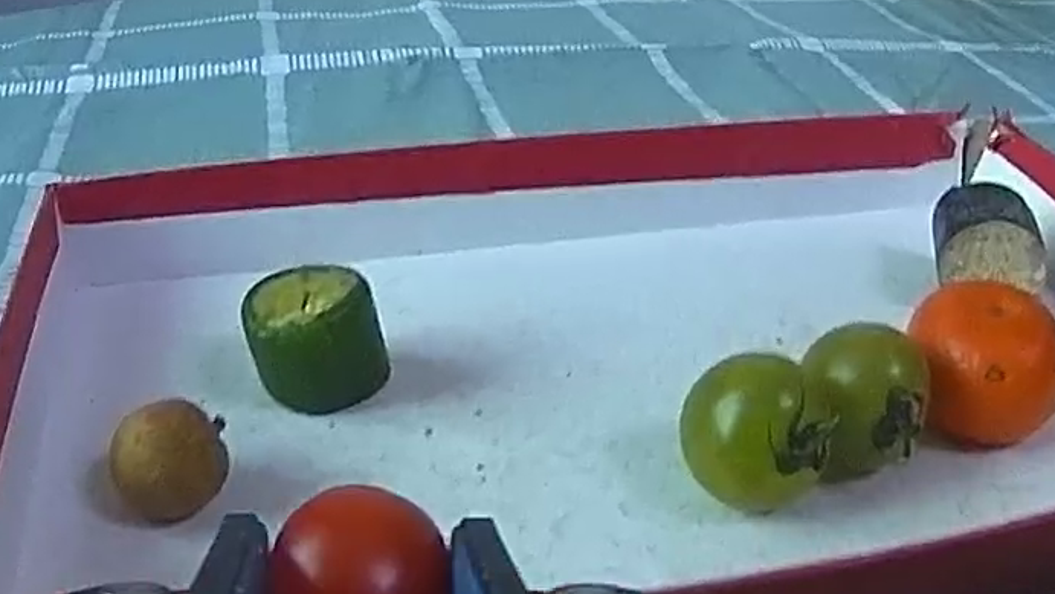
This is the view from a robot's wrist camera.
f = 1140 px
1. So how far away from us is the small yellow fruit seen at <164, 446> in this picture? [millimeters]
It's roughly 237 mm from the lens.
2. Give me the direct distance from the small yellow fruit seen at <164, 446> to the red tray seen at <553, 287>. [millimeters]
Somewhere around 139 mm.
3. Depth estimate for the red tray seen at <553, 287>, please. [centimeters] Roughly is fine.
Around 33 cm.
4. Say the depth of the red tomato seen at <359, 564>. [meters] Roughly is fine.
0.14 m or so.
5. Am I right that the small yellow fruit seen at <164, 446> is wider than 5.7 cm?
No.
